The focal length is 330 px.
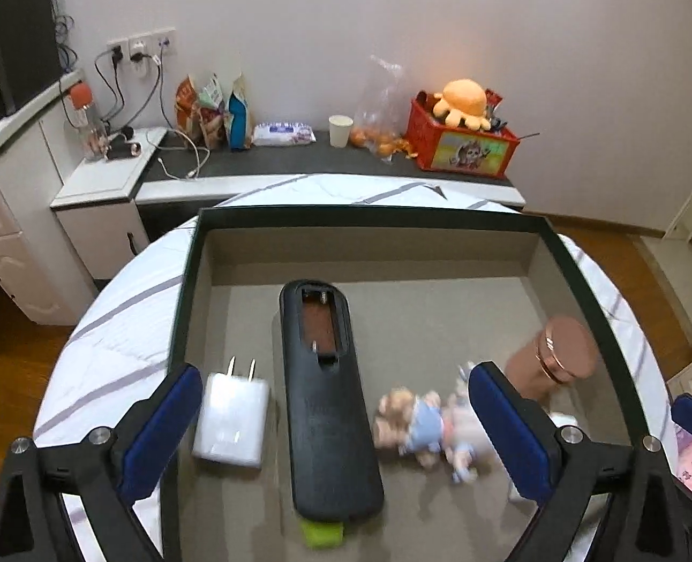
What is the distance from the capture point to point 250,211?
209 mm

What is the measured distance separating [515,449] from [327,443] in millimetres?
100

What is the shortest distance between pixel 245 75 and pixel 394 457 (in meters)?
1.066

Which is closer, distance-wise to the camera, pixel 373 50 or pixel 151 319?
pixel 151 319

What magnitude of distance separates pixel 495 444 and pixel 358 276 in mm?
178

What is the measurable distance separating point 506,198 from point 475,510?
3.274 ft

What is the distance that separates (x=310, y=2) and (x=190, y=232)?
0.880 metres

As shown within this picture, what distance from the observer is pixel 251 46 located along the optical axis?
782 mm

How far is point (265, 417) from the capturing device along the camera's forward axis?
16.3cm

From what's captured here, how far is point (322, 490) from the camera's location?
0.133 meters

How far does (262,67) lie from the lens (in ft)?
2.765

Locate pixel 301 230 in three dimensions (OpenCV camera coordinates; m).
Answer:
(-0.031, -0.035, 0.226)

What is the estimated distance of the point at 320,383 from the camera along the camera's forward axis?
16.9 centimetres

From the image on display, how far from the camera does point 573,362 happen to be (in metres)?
0.164

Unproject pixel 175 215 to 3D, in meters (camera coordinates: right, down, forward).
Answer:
(-0.465, -0.178, 0.807)

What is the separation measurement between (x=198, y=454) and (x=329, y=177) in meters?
0.287

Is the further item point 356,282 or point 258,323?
point 356,282

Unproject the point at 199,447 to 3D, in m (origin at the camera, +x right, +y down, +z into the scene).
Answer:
(-0.074, 0.087, 0.142)

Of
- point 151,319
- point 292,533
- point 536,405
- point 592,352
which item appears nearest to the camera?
point 536,405

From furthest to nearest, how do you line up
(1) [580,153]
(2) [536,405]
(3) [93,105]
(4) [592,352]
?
(1) [580,153]
(3) [93,105]
(4) [592,352]
(2) [536,405]

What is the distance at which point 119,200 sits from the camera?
2.323ft

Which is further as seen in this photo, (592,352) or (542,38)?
(542,38)

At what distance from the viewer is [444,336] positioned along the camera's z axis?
0.230m
